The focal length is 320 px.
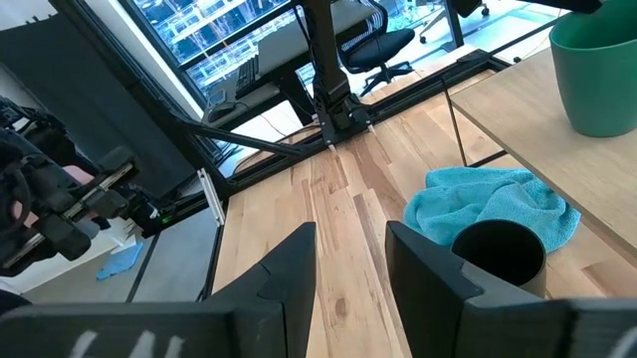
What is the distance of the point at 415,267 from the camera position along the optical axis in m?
0.079

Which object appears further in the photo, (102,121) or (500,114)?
(102,121)

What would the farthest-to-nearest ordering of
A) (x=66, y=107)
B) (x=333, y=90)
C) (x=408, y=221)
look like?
(x=66, y=107) → (x=333, y=90) → (x=408, y=221)

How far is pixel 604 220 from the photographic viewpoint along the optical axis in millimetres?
245

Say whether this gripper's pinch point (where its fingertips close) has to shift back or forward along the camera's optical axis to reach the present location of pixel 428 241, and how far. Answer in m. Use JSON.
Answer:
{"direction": "back", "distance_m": 0.021}

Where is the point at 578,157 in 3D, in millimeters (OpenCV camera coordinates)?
(239, -20, 296)

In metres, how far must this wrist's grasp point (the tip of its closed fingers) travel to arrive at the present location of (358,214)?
0.490

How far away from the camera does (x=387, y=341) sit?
0.402 metres

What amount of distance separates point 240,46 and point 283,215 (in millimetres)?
3505

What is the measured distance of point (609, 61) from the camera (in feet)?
0.817

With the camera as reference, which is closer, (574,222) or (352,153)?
(574,222)

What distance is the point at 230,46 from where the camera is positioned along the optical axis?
12.071ft

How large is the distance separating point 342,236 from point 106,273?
2.990 metres

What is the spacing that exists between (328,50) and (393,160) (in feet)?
0.870

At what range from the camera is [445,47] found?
3144 mm

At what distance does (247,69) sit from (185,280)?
1490mm

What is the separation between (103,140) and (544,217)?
3.415 meters

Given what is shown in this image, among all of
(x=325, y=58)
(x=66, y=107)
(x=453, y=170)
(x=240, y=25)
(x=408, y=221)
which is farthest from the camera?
(x=240, y=25)

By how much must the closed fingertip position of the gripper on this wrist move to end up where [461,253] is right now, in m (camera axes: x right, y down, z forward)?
(0.125, 0.054, 0.204)

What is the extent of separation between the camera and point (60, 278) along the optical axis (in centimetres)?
308.9

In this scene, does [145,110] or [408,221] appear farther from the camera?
[145,110]

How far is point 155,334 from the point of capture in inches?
1.33

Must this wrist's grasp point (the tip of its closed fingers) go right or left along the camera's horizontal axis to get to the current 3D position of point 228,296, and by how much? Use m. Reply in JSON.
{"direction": "left", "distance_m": 0.028}

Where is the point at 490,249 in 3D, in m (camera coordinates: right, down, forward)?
(0.168, 0.071, 0.322)

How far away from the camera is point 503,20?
3053mm

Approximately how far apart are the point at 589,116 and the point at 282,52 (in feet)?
3.741

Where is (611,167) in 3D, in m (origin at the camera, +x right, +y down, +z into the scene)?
(0.249, -0.010, 0.274)
